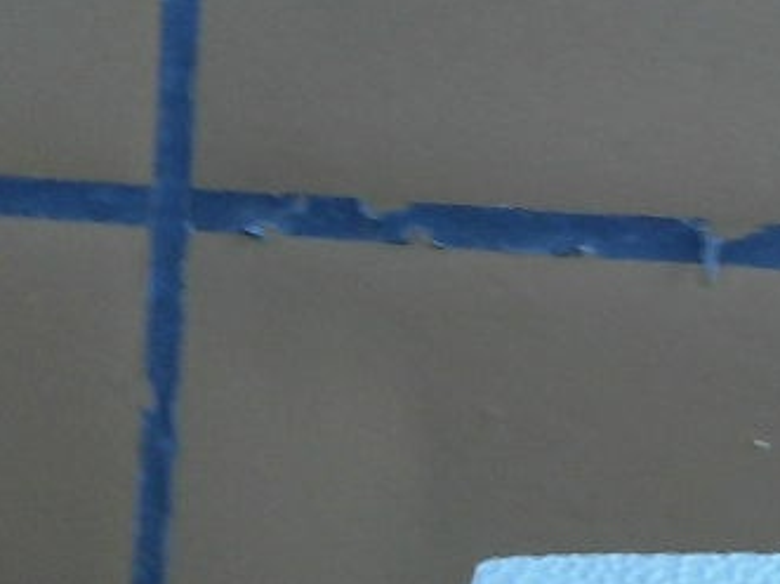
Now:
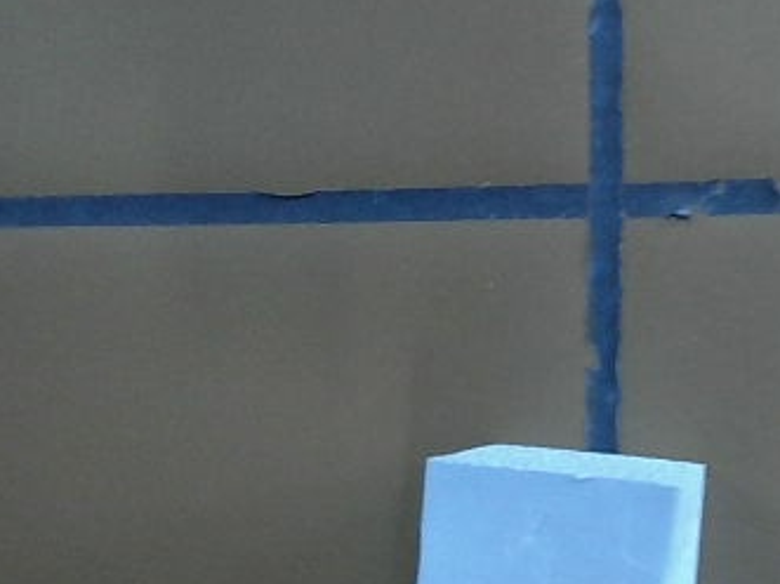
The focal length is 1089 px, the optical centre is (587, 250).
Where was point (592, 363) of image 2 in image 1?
[146, 402]
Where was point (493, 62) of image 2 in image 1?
[50, 27]
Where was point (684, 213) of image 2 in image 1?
[258, 231]
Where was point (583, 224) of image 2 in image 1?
[143, 234]
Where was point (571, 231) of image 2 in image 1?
[130, 241]
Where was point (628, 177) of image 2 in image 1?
[196, 181]
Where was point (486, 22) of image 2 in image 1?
out of view
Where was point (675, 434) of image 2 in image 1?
[235, 495]
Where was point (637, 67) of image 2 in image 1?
[214, 47]
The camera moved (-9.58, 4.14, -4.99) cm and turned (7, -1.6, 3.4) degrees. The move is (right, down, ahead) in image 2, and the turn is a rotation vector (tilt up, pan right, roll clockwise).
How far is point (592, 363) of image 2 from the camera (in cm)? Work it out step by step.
Match in image 1: (146, 402)
Lens distortion: small
With the camera's turn undone = (146, 402) rotated by (-7, 1.6, -3.4) degrees = (184, 564)
Parallax in x = 184 − 592 = -408 px
Pixels from centre = 184 − 587 = -403 px
Depth = (focal length × move right − pixels from centre × move ahead) / parallax = (1089 × (-9.58) − (-403) × (-4.99)) / (-408) = (-10432.62 − 2010.97) / (-408) = -12443.59 / (-408) = 30.5 cm
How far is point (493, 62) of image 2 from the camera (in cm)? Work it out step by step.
Match in image 1: (50, 27)
Lens distortion: small
With the camera's turn undone = (50, 27) rotated by (-7, 1.6, -3.4) degrees = (87, 195)
Parallax in x = 87 − 493 = -406 px
Pixels from centre = 87 − 587 = -500 px
Depth = (focal length × move right − pixels from centre × move ahead) / parallax = (1089 × (-9.58) − (-500) × (-4.99)) / (-406) = (-10432.62 − 2495) / (-406) = -12927.62 / (-406) = 31.8 cm
